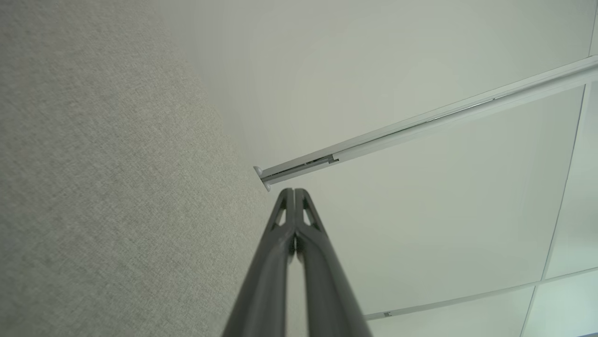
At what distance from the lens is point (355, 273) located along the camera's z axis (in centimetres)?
104.0

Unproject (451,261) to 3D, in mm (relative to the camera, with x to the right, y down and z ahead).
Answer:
(642, 407, 941)

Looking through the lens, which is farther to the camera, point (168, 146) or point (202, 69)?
point (202, 69)

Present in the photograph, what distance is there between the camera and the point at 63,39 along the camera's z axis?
0.15 m

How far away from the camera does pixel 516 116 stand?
0.63m

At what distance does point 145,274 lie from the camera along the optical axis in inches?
6.11

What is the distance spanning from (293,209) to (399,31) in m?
0.64

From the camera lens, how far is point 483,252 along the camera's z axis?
0.90 metres

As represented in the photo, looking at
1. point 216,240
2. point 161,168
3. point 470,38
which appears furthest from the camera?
point 470,38

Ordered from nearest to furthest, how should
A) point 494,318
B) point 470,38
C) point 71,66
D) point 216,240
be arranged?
point 71,66 < point 216,240 < point 470,38 < point 494,318

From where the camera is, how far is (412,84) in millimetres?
620

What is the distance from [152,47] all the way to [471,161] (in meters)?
0.85

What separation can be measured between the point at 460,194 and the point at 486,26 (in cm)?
51.4

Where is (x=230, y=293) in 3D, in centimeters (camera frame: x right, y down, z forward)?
(-6.7, 12.8, 22.7)

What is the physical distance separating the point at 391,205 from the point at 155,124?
803 millimetres

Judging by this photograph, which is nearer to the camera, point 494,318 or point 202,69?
point 202,69

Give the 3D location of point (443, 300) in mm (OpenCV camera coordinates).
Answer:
(685, 640, 1058)

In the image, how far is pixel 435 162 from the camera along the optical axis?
2.390ft

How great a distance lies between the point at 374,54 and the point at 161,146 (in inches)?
22.30

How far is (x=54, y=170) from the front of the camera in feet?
0.41

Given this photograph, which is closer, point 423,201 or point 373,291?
point 423,201

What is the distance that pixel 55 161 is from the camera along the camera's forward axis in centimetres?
12.8

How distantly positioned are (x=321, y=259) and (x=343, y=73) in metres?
0.62
